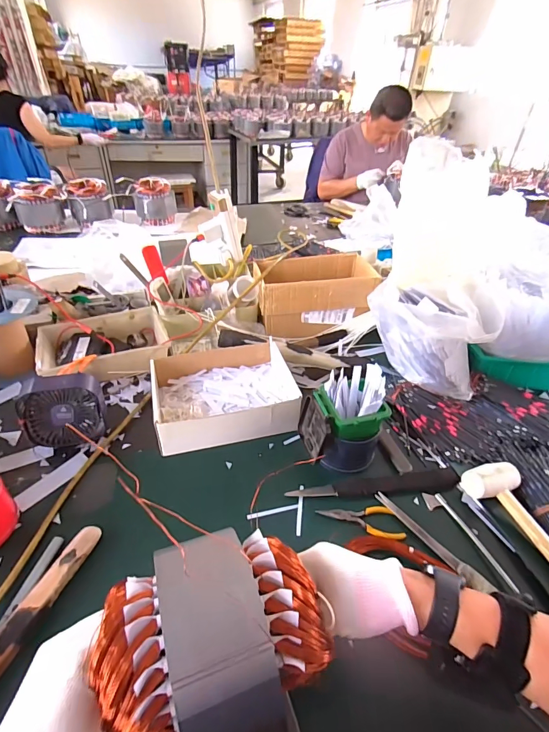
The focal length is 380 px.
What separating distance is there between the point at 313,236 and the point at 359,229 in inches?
6.95

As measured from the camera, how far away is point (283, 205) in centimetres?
180.8

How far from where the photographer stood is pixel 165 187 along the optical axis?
148.7 centimetres

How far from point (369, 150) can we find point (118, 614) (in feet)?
7.68

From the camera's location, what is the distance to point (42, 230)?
1412 millimetres

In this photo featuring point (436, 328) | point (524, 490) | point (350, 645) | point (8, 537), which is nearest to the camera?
point (350, 645)

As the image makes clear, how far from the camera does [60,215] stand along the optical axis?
1398 millimetres

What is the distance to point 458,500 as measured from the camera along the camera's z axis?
58.8 cm

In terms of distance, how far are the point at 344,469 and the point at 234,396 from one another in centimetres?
23.2

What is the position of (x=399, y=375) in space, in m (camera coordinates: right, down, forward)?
(0.253, 0.018, 0.772)

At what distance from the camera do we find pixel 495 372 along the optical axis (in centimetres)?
78.6

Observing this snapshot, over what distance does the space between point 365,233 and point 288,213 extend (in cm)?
45.6

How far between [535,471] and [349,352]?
412 mm

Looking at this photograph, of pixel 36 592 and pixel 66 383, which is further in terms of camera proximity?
pixel 66 383

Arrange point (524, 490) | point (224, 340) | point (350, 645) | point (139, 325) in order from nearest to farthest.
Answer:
1. point (350, 645)
2. point (524, 490)
3. point (224, 340)
4. point (139, 325)

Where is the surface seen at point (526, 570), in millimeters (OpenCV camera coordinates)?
(333, 270, 507)

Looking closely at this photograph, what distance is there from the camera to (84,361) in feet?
2.36

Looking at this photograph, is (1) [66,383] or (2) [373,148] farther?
(2) [373,148]

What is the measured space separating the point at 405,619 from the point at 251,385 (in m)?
0.47

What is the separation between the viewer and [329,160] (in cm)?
220.8

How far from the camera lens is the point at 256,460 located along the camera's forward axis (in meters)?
0.64

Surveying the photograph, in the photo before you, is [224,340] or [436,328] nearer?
[436,328]

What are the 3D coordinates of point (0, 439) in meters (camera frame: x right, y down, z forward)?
(-0.465, 0.125, 0.649)
